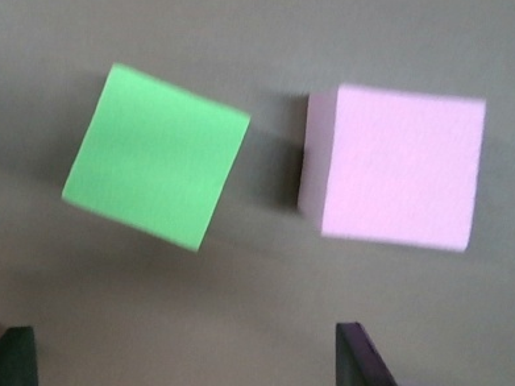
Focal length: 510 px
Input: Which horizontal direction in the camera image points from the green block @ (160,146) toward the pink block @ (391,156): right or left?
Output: right
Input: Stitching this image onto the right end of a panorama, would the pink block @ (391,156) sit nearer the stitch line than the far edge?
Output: no
